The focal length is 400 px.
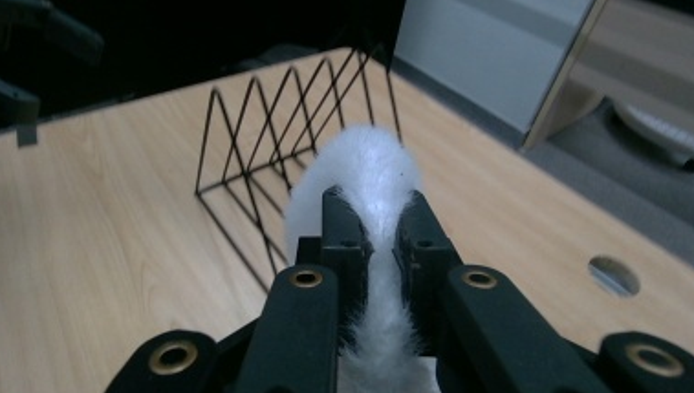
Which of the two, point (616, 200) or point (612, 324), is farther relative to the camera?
point (616, 200)

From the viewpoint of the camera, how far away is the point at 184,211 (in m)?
0.419

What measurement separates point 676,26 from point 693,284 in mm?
1030

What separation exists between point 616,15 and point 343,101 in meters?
1.067

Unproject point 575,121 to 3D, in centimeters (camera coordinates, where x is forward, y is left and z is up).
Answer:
(175.7, -100.2, 33.0)

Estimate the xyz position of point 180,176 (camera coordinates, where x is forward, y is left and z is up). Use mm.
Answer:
(455, 193, 23)

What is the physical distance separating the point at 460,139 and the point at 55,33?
467 millimetres

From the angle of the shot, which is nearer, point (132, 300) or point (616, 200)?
point (132, 300)

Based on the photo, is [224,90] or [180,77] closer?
[224,90]

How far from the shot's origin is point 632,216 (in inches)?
53.39

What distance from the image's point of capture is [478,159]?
532mm

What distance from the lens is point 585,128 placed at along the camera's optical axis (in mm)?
1722

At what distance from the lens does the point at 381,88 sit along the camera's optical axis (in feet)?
2.096

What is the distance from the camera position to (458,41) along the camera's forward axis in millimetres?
1591

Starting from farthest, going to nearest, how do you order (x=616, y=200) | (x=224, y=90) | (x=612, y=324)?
(x=616, y=200)
(x=224, y=90)
(x=612, y=324)

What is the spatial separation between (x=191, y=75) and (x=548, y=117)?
1412 mm

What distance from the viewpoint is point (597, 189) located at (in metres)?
1.441

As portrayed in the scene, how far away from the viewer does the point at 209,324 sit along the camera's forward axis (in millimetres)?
334

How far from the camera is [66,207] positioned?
1.338ft

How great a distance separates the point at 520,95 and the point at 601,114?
60.6 cm

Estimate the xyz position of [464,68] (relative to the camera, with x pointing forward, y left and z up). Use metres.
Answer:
(1.624, -0.477, 0.523)

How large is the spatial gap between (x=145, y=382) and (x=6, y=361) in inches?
14.01

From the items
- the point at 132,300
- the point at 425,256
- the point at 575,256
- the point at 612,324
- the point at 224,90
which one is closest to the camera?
the point at 425,256
